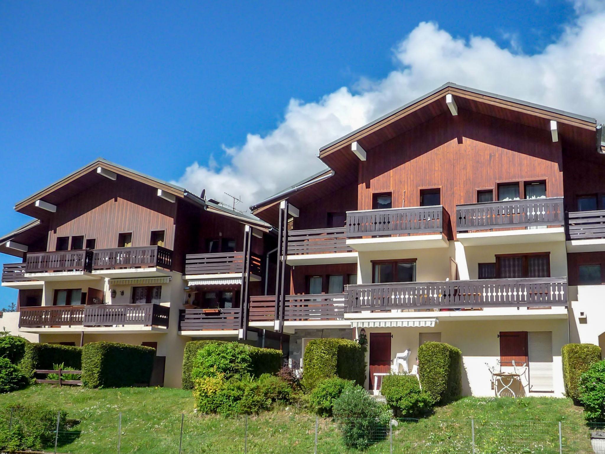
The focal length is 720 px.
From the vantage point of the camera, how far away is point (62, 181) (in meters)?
37.9

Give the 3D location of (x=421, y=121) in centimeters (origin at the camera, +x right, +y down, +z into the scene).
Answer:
(520, -459, 3147)

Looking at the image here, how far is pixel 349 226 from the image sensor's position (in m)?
30.3

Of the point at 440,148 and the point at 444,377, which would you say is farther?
the point at 440,148

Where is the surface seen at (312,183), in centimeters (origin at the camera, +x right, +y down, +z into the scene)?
(47, -193, 3247)

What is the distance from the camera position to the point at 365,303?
2919 centimetres

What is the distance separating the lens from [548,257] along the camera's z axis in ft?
93.3

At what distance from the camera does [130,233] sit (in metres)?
37.4

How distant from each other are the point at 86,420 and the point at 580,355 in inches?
689

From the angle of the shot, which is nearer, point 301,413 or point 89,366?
point 301,413

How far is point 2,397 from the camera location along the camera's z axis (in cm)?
3034

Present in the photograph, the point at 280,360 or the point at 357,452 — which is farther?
the point at 280,360

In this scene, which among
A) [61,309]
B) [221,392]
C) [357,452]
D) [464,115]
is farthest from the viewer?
[61,309]

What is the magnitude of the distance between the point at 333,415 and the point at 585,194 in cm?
1410

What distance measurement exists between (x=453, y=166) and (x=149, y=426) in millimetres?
15964

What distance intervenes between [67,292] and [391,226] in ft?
62.5

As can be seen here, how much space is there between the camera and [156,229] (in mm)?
36688

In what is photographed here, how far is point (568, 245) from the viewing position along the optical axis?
28062 mm

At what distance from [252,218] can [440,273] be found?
34.2ft

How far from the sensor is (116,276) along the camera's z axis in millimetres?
36594

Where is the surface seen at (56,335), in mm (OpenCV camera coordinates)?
(-13051, 5723, 38344)

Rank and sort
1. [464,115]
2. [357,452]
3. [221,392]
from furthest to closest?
[464,115], [221,392], [357,452]

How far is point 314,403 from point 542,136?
14122 mm
